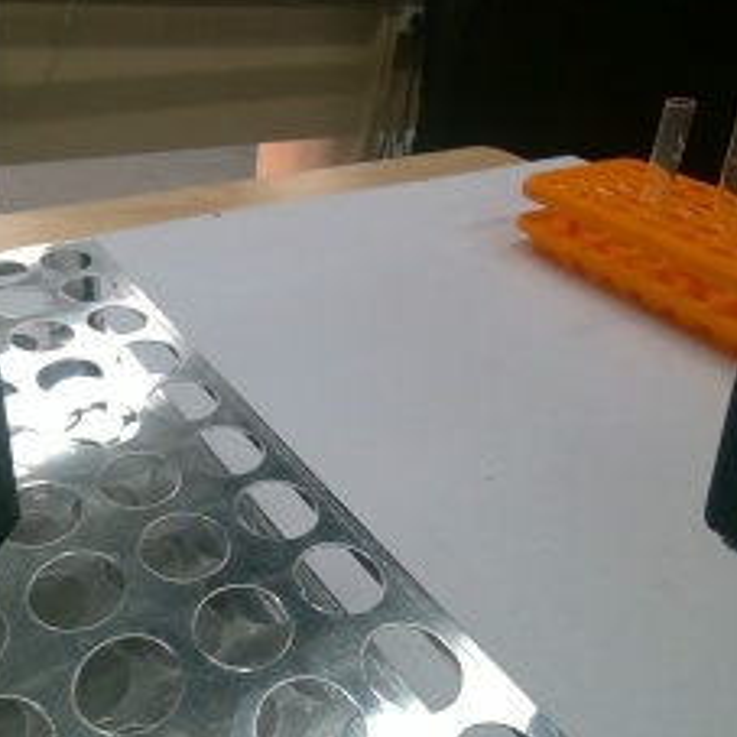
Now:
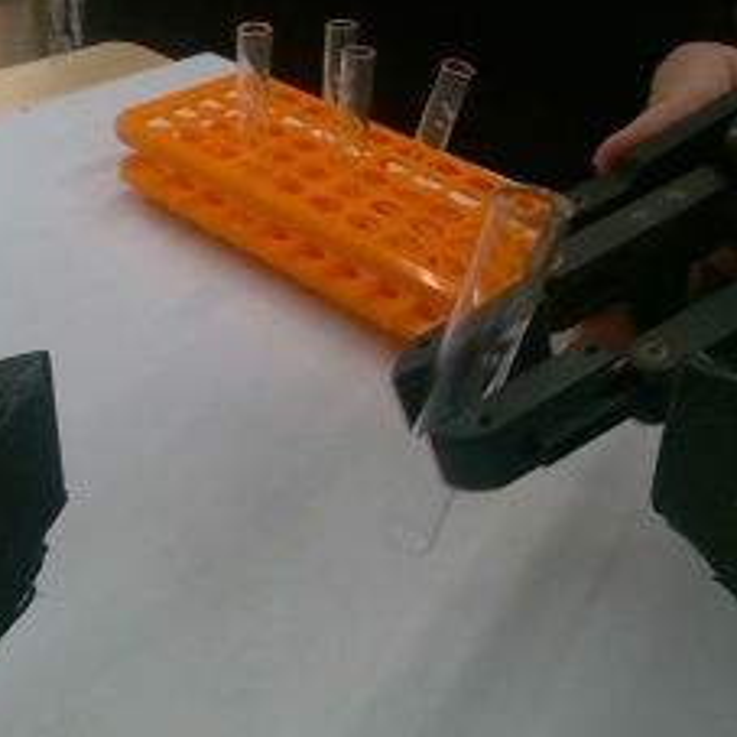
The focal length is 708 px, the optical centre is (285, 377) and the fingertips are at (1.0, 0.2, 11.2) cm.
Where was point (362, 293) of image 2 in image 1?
out of view
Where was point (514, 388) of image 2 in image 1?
out of view
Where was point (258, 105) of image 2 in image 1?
[671, 167]
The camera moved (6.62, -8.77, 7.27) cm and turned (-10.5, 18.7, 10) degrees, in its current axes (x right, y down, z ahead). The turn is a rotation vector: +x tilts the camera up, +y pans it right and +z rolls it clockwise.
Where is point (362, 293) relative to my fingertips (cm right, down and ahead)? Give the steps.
In image 1: out of view, so can't triangulate
Estimated depth ≈ 34.1 cm
Right of the camera = (x - centre x) × depth / focal length = (362 - 285) × 34.1 / 708 = 3.7 cm
Down from the camera = (y - centre y) × depth / focal length = (293 - 377) × 34.1 / 708 = -4.0 cm
Offset = (right, down, depth) - fingertips = (3.7, -4.0, 34.1) - (1.0, 0.2, 11.2) = (2.7, -4.2, 22.9) cm
Between the fingers? no
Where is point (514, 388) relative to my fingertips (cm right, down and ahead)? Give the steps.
In image 1: out of view, so can't triangulate
Estimated depth ≈ 14.5 cm
Right of the camera = (x - centre x) × depth / focal length = (514 - 285) × 14.5 / 708 = 4.7 cm
Down from the camera = (y - centre y) × depth / focal length = (388 - 377) × 14.5 / 708 = 0.2 cm
Offset = (right, down, depth) - fingertips = (4.7, 0.2, 14.5) - (1.0, 0.2, 11.2) = (3.7, 0.0, 3.3) cm
Between the fingers? no
